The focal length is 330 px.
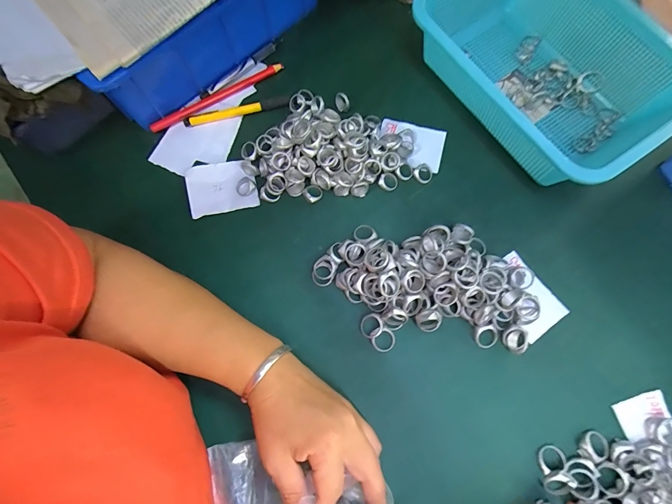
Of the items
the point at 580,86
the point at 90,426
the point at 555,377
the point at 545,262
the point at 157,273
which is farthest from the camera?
the point at 580,86

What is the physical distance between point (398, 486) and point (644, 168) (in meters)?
0.438

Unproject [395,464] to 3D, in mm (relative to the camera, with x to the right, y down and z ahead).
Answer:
(55, 195, 307)

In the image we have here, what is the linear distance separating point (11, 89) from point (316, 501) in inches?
17.97

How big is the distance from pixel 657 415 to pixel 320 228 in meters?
0.366

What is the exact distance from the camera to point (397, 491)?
300mm

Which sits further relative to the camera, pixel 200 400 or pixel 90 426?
pixel 200 400

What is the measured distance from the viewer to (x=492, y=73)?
402mm

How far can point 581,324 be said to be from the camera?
332mm

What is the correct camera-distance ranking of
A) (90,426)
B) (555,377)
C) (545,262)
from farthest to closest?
(545,262), (555,377), (90,426)

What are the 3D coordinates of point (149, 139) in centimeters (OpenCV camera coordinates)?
(-21.6, -13.0, 38.8)

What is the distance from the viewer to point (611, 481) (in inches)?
11.67

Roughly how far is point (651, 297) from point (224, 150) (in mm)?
478

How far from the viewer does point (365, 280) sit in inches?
12.42

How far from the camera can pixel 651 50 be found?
351 mm

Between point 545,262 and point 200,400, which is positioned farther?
point 545,262

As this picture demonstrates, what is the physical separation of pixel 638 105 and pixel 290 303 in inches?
17.12

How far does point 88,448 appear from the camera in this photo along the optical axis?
18.8 cm

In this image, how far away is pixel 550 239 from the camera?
0.359 meters

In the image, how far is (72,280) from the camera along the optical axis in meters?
0.239

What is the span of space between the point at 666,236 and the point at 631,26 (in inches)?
8.94

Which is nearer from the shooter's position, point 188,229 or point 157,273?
point 157,273

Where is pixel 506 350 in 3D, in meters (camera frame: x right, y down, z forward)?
(0.166, 0.096, 0.327)
